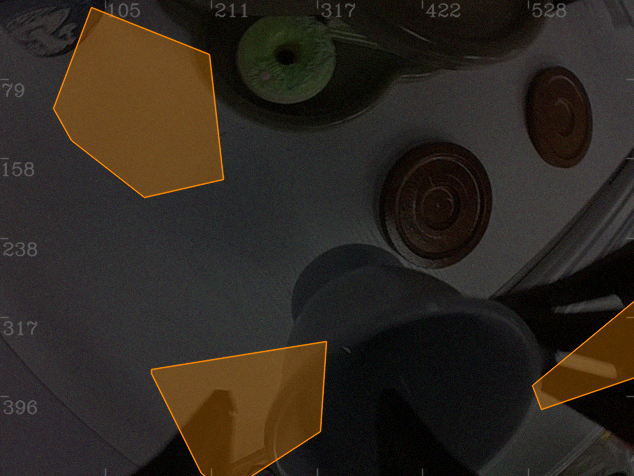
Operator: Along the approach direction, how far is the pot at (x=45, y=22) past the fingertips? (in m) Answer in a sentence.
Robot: The axial distance from the jaws to the pot at (x=45, y=22) is 0.143 m.
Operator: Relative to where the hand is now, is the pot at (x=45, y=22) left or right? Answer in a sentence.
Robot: To grasp the pot at (x=45, y=22), the jaws have to slide left.
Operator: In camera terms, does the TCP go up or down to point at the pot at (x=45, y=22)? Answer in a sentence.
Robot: To point straight at the pot at (x=45, y=22), the robot's hand shifts in its camera picture up.
